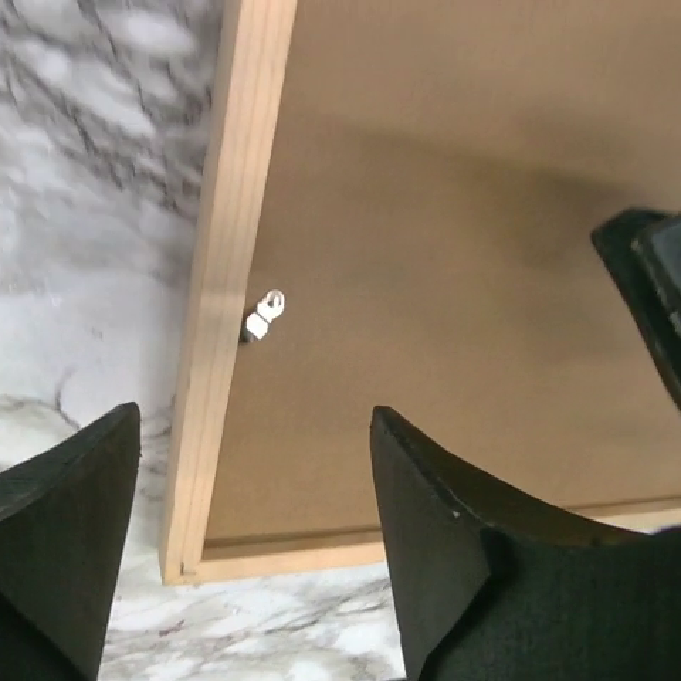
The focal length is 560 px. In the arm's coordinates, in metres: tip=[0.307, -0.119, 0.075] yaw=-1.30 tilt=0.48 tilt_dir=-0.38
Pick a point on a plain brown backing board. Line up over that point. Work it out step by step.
Plain brown backing board: at (460, 141)
Where the gripper would land: (219, 341)
Offset right in the image: about 0.087 m
Offset up in the image: about 0.060 m
Image right, in the arm's axes = (cos(yaw), sin(yaw)) = (cos(-1.30), sin(-1.30)) = (0.267, -0.964)
Image up, in the arm's axes = (-sin(yaw), cos(yaw)) = (0.964, 0.267)
Move = offset right * image right + offset up * image up = 0.087 * (0.267, -0.964) + 0.060 * (0.964, 0.267) = (0.081, -0.068) m
Goal = tip + move = (0.307, -0.119) + (0.081, -0.068) = (0.388, -0.187) m
Length of the move = sqrt(0.081^2 + (-0.068)^2) = 0.106 m
Lined up already (within 0.02 m)? 0.106 >= 0.02, so no
